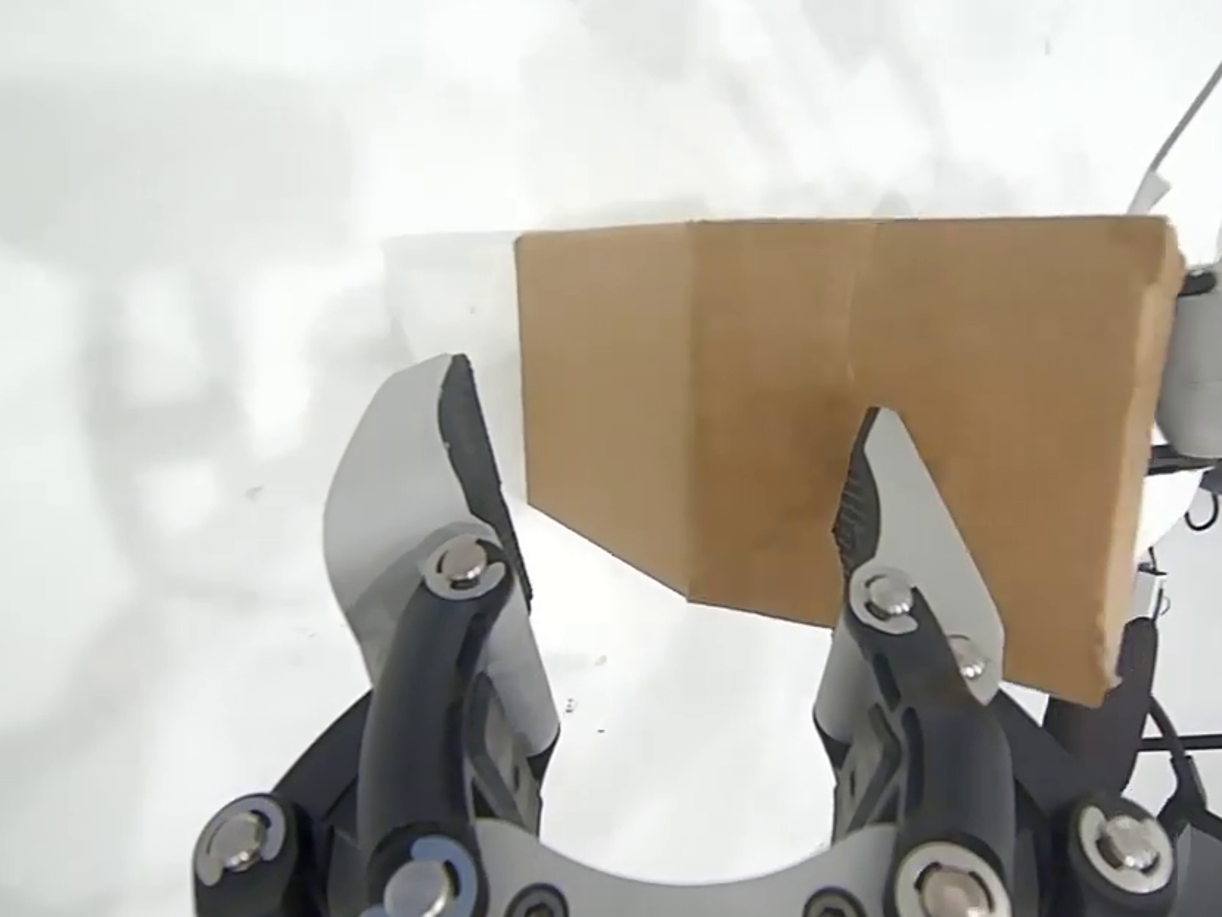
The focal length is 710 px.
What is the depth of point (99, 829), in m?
0.16
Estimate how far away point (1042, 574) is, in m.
0.13
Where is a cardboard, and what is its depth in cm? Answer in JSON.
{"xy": [702, 370], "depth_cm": 14.4}
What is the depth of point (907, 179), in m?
0.30
